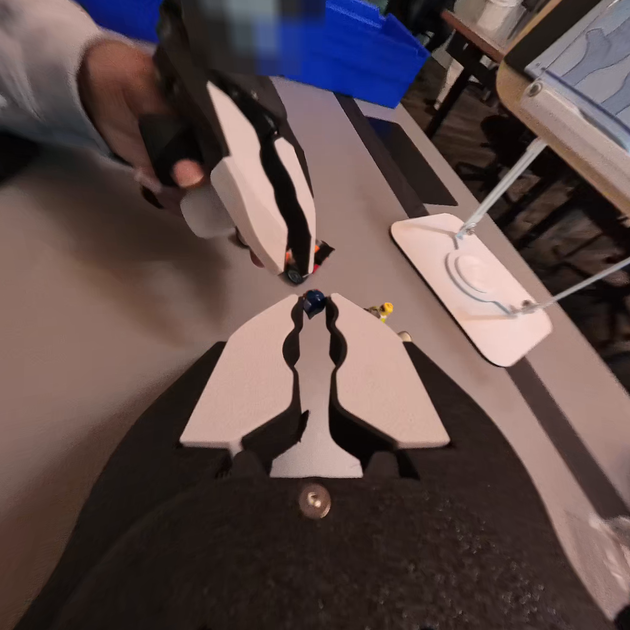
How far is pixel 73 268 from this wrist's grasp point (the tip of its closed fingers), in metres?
0.198

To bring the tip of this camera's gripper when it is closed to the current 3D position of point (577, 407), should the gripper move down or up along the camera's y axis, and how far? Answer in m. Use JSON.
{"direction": "down", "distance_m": 0.115}

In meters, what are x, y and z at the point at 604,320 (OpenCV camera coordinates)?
(1.995, 0.037, 1.823)

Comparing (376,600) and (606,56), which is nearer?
(376,600)

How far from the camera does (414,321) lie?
292 millimetres

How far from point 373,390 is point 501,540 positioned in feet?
0.127

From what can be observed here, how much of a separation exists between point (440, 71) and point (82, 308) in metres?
5.382

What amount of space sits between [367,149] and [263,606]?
545 millimetres

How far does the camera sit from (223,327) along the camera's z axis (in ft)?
0.718

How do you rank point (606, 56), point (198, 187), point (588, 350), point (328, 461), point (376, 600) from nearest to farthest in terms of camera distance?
point (376, 600) < point (198, 187) < point (328, 461) < point (606, 56) < point (588, 350)

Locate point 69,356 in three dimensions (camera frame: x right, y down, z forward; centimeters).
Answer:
(-16.3, 2.7, 17.5)

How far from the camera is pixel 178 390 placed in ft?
0.250

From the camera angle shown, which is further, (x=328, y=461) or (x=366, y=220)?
(x=366, y=220)

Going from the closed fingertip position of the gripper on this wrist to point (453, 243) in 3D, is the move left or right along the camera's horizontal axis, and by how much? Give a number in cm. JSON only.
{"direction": "right", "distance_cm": 20.4}

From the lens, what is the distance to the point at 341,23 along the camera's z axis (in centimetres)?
44.0

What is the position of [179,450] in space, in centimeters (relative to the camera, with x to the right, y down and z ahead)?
(-3.2, 3.2, 6.2)

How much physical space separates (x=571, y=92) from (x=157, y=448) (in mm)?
387

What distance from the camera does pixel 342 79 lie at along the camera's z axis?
52.0 centimetres

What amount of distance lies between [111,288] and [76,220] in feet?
0.252

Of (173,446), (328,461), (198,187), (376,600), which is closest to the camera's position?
(376,600)

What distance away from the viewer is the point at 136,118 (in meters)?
0.157

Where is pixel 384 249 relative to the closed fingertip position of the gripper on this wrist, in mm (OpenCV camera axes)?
(89, -75, 193)

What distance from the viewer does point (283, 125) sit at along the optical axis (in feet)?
0.594

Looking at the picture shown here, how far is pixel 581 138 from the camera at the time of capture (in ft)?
0.740

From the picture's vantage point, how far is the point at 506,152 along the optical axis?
165.5 centimetres

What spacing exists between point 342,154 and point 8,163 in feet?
1.265

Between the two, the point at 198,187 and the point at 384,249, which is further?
the point at 384,249
